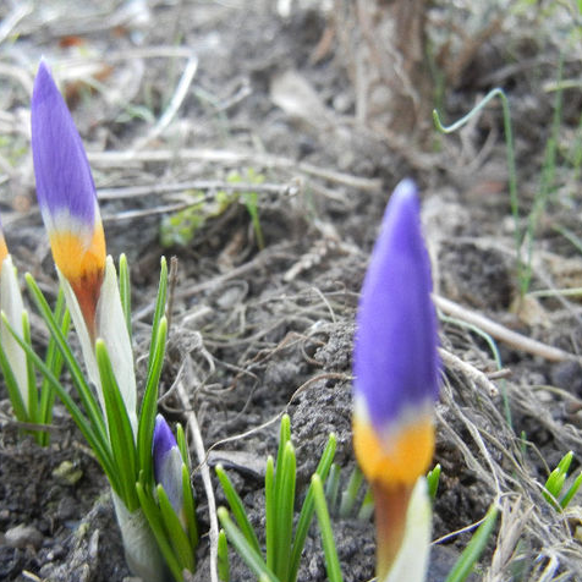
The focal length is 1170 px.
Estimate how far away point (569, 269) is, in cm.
33.5
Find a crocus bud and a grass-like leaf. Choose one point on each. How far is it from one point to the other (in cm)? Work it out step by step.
Crocus bud: at (394, 367), depth ≈ 17.2 cm
Grass-like leaf: at (117, 427), depth ≈ 22.0 cm
Offset across the image ≈ 4.6 cm
Depth offset = 22.0 - 17.2 = 4.8 cm
Straight-line distance = sqrt(offset across the image^2 + depth offset^2) = sqrt(4.6^2 + 4.8^2) = 6.6 cm
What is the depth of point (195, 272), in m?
0.338
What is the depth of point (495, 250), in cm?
34.1
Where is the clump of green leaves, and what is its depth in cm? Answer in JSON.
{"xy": [276, 520], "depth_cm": 20.1}
